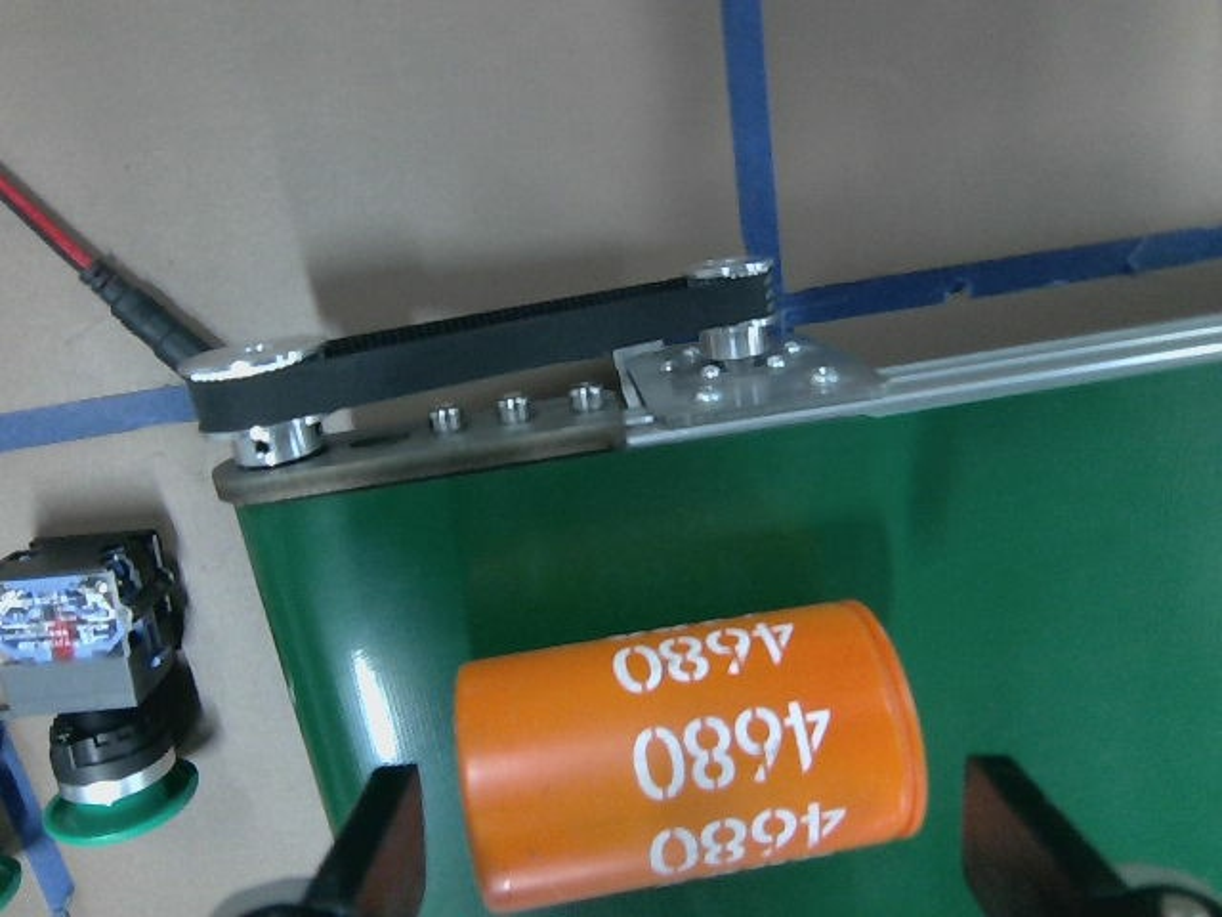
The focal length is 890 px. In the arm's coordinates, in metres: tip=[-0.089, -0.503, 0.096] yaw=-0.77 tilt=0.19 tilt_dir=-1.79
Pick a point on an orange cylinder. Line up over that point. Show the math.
Orange cylinder: pixel (669, 755)
Where the gripper would land: (685, 779)
Offset right in the picture ≈ -0.003 m
Offset up in the picture ≈ 0.008 m
Picture right, in the arm's axes = (cos(yaw), sin(yaw)) = (cos(-0.77), sin(-0.77)) = (0.718, -0.696)
Picture up, in the arm's axes = (-sin(yaw), cos(yaw)) = (0.696, 0.718)
Move = offset right × picture right + offset up × picture up = -0.003 × (0.718, -0.696) + 0.008 × (0.696, 0.718) = (0.003, 0.008) m
Target = tip + move = (-0.089, -0.503) + (0.003, 0.008) = (-0.086, -0.495) m
Distance to move = √(0.003² + 0.008²) = 0.009 m
Lined up before moving (within 0.02 m)? 0.009 < 0.02, so yes
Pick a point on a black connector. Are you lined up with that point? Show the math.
Black connector: pixel (172, 342)
Where the gripper would land: (685, 779)
Offset right in the picture ≈ -0.113 m
Offset up in the picture ≈ 0.070 m
Picture right, in the arm's axes = (cos(yaw), sin(yaw)) = (cos(-0.77), sin(-0.77)) = (0.718, -0.696)
Picture up, in the arm's axes = (-sin(yaw), cos(yaw)) = (0.696, 0.718)
Move = offset right × picture right + offset up × picture up = -0.113 × (0.718, -0.696) + 0.070 × (0.696, 0.718) = (-0.032, 0.129) m
Target = tip + move = (-0.089, -0.503) + (-0.032, 0.129) = (-0.121, -0.374) m
Distance to move = √((-0.032)² + 0.129²) = 0.133 m
Lined up (within 0.02 m)? 0.133 ≥ 0.02, so no
